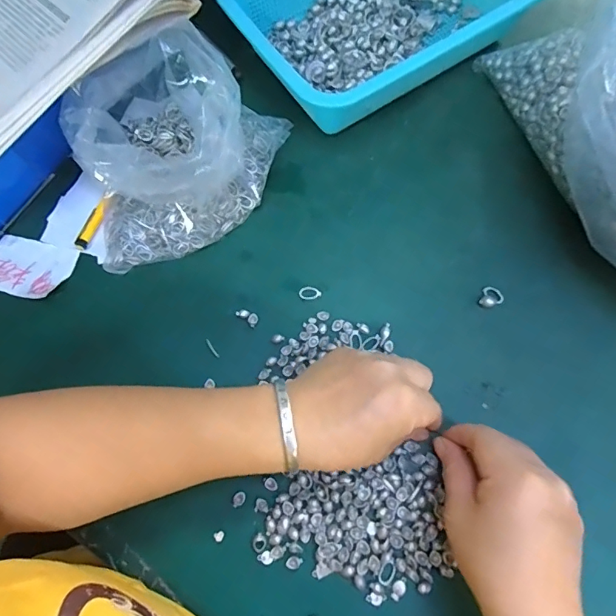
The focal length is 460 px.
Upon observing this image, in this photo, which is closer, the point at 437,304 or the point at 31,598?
the point at 31,598

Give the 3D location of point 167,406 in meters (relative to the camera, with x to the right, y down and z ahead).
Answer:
(-0.084, 0.059, 0.272)

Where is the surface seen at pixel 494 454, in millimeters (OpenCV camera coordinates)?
(108, 86, 275)

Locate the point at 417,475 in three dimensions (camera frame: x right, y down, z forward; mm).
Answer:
(77, 118, 329)

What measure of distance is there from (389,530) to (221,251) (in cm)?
25.2

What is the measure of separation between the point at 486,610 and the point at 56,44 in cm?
45.8

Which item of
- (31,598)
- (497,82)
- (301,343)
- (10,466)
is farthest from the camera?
(497,82)

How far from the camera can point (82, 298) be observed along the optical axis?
0.39 metres

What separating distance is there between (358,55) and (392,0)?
3.13 inches

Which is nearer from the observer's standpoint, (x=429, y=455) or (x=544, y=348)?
(x=429, y=455)

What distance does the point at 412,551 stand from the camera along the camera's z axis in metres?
0.31

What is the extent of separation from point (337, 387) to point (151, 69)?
0.31 m

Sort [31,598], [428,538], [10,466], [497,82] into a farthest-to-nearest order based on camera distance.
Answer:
[497,82] > [428,538] > [10,466] > [31,598]

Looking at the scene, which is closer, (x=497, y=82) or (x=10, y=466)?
(x=10, y=466)

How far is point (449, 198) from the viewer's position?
41.3 centimetres

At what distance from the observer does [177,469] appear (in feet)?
0.87

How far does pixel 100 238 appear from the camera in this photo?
15.65 inches

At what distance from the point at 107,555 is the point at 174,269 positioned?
223 mm

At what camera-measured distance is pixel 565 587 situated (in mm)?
248

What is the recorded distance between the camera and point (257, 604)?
0.31m

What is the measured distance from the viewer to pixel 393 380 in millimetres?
280

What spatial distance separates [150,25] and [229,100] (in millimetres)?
95

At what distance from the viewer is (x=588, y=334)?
375mm
